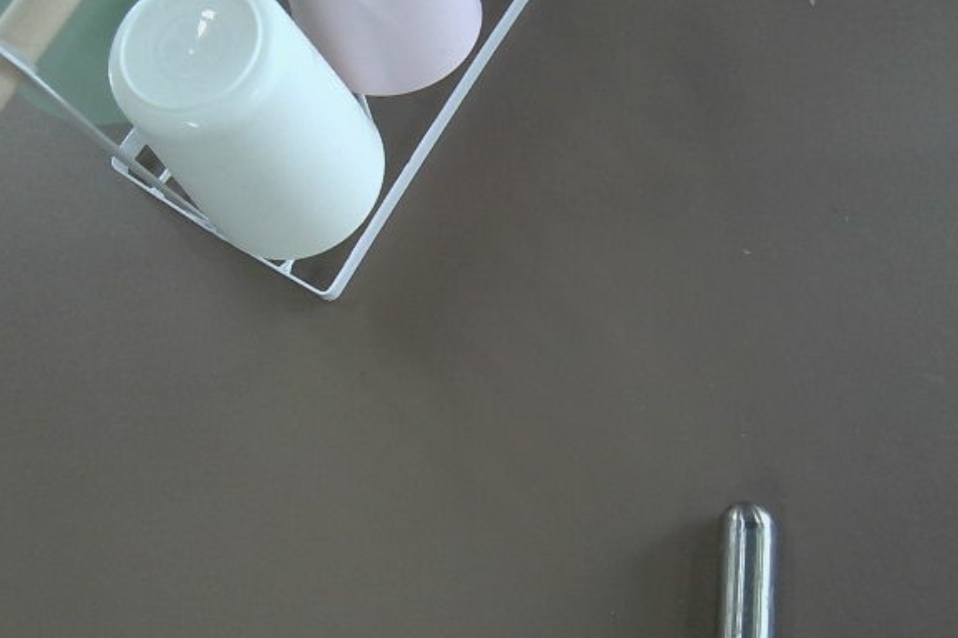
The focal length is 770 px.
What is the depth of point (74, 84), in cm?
28.1
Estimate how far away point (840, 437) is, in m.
0.361
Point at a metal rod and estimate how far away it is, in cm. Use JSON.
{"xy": [748, 532], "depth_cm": 33.9}
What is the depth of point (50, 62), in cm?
26.5
